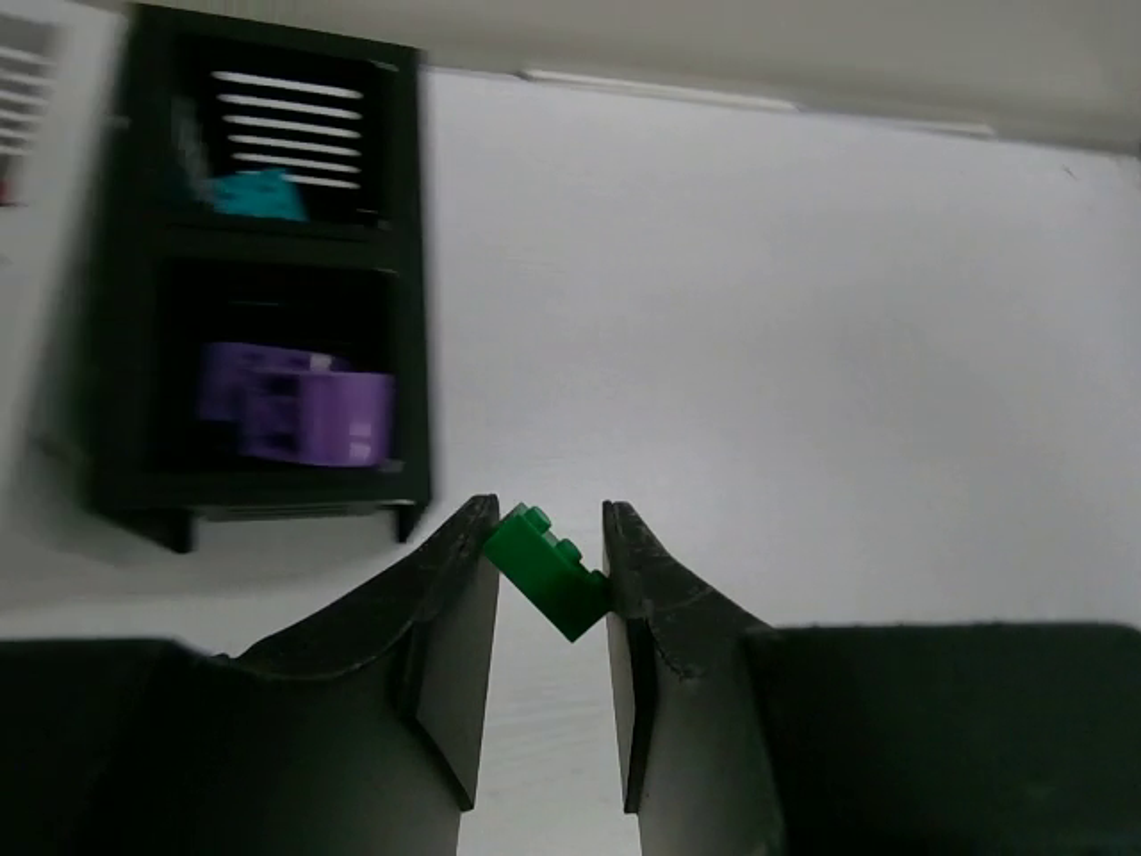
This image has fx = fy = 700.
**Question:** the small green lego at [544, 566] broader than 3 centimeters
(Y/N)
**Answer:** N

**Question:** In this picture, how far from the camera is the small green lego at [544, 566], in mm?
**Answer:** Around 129 millimeters

